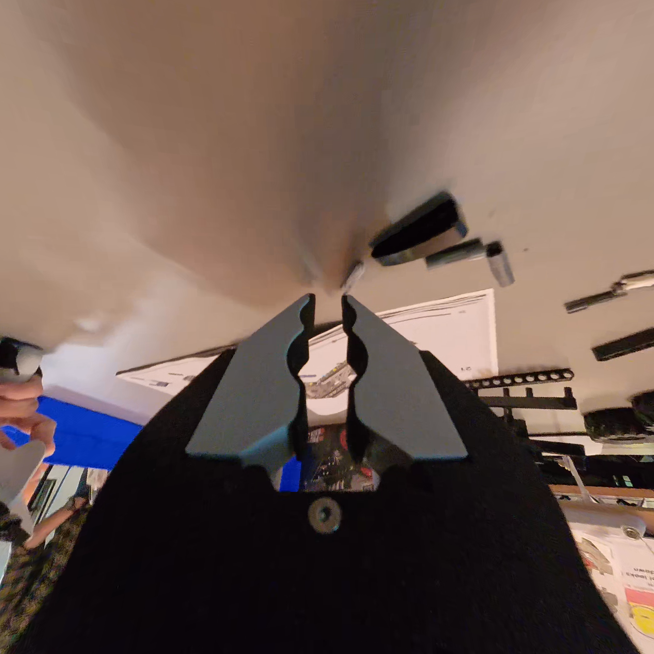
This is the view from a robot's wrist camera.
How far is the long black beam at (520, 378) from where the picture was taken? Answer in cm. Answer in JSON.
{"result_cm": 23.0}
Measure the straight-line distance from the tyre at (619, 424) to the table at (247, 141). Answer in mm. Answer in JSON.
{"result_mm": 394}
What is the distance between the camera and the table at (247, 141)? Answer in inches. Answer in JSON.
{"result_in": 3.7}
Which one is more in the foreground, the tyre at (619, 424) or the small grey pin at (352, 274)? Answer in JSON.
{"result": "small grey pin"}
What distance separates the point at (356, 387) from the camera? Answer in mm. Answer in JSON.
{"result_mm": 81}
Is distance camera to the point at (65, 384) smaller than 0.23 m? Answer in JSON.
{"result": false}
